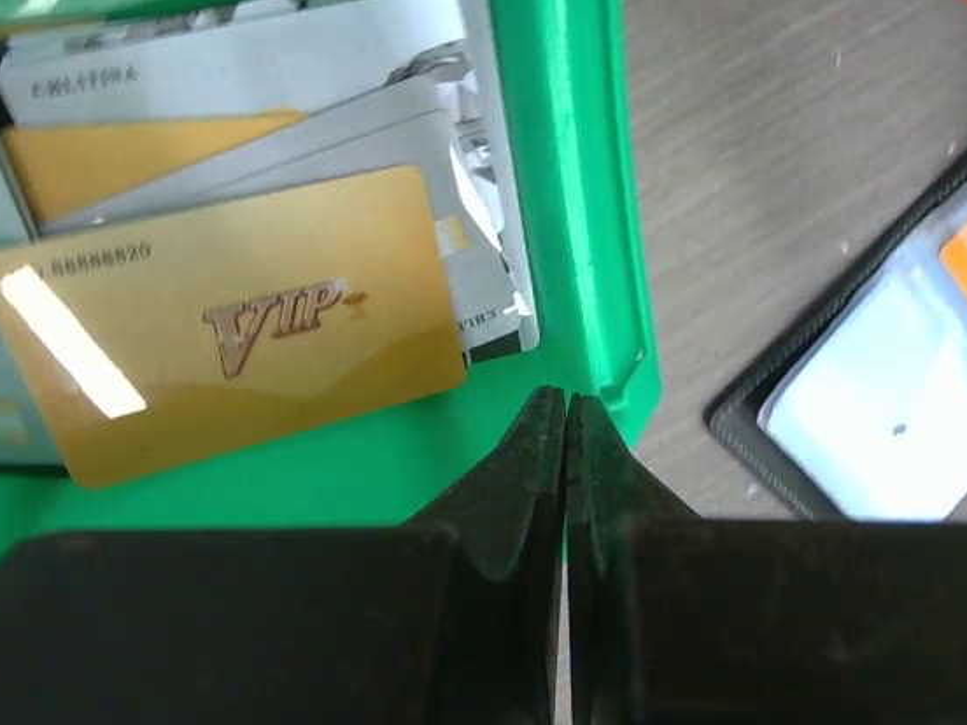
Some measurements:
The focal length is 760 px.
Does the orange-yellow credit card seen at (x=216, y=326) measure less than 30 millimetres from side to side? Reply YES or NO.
NO
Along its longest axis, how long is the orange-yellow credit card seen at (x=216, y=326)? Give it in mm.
approx. 92 millimetres
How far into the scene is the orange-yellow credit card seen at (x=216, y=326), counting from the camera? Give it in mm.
approx. 164 millimetres
